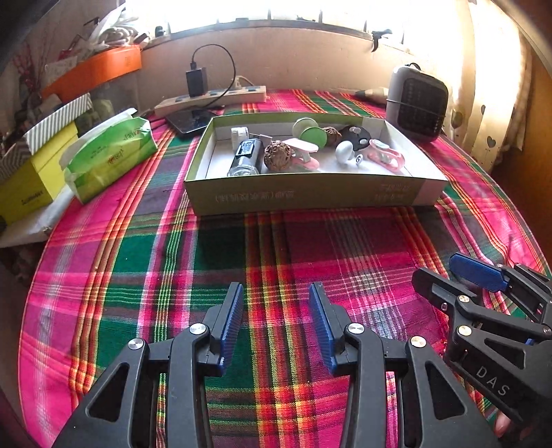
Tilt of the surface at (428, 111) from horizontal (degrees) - 82°
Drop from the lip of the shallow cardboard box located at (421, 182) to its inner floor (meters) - 0.034m
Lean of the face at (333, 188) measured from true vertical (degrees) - 0°
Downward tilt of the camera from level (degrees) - 48°
